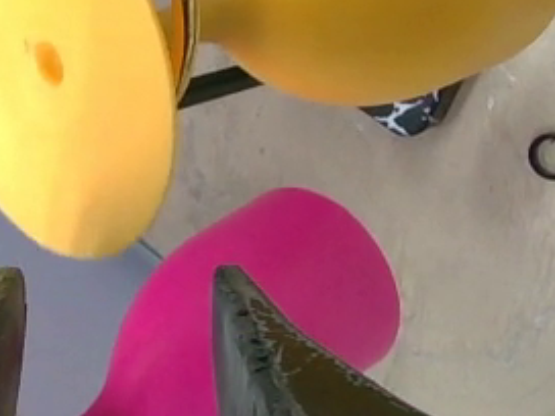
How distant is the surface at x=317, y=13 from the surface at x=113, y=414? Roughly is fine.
Approximately 0.15 m.
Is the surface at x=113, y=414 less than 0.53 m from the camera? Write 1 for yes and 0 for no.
1
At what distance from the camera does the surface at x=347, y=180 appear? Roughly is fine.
About 0.48 m.
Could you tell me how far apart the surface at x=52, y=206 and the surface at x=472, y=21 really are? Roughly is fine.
roughly 0.12 m
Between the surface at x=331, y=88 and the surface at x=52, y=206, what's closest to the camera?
The surface at x=52, y=206 is the nearer one.
